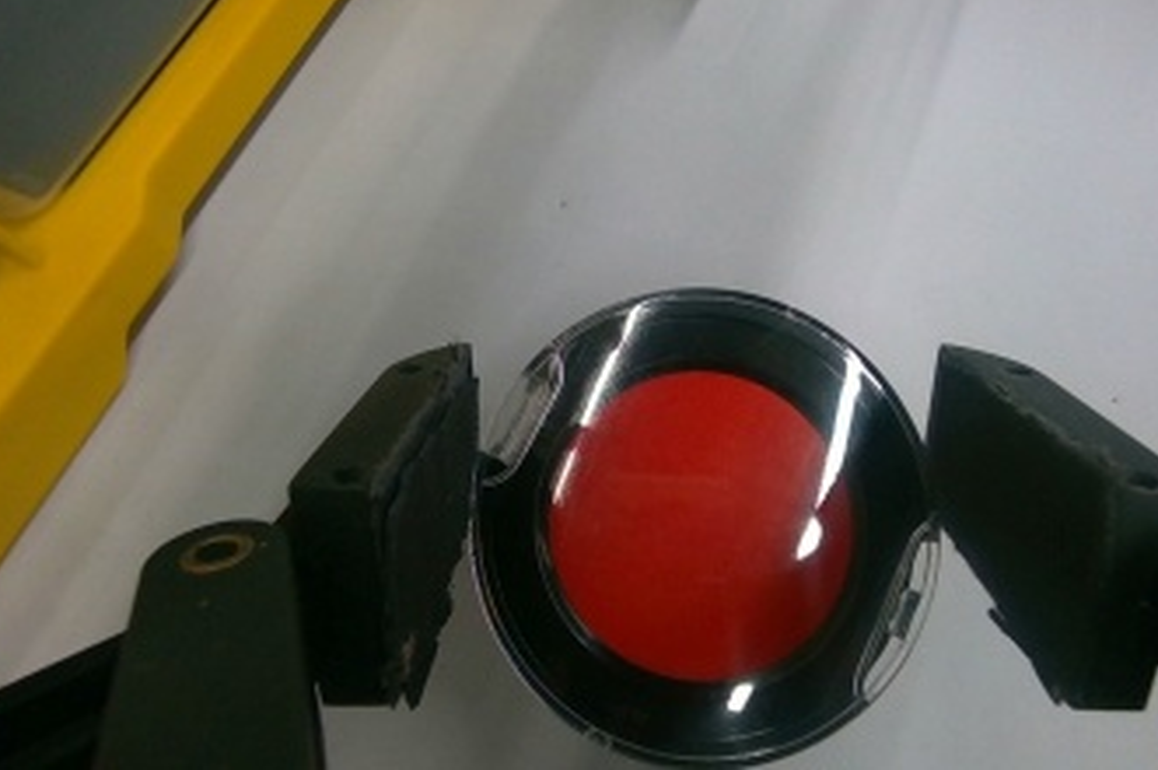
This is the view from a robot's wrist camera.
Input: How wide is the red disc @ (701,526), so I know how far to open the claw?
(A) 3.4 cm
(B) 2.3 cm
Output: A
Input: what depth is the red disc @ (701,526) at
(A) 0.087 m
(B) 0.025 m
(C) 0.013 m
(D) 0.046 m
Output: A
